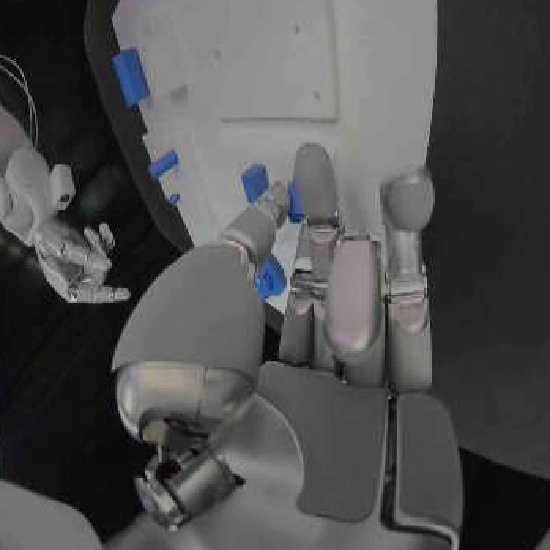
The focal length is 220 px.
- Which is farther out, the spot at pixel (443, 100) or the spot at pixel (246, 60)?
A: the spot at pixel (443, 100)
B: the spot at pixel (246, 60)
- B
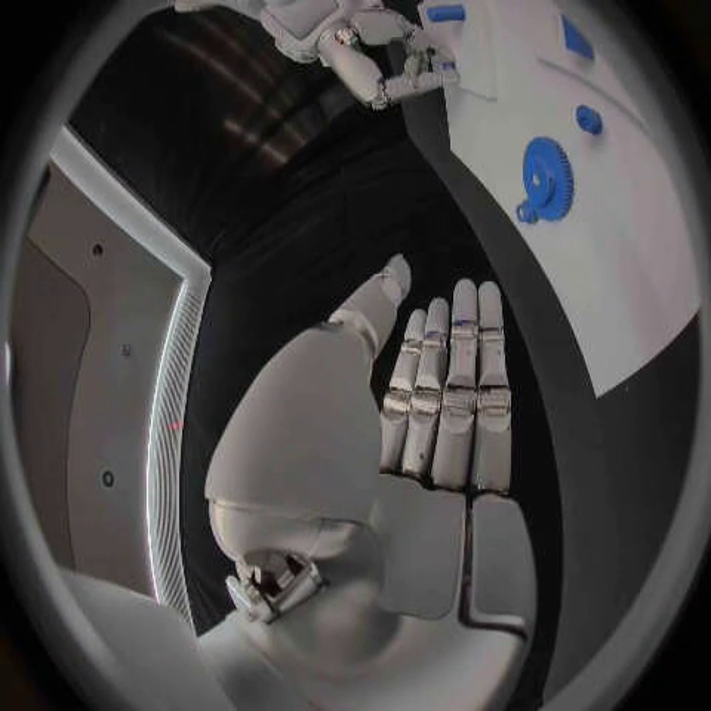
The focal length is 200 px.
- Which is farther out, the spot at pixel (209, 277) or the spot at pixel (191, 326)?
A: the spot at pixel (191, 326)
B: the spot at pixel (209, 277)
- B
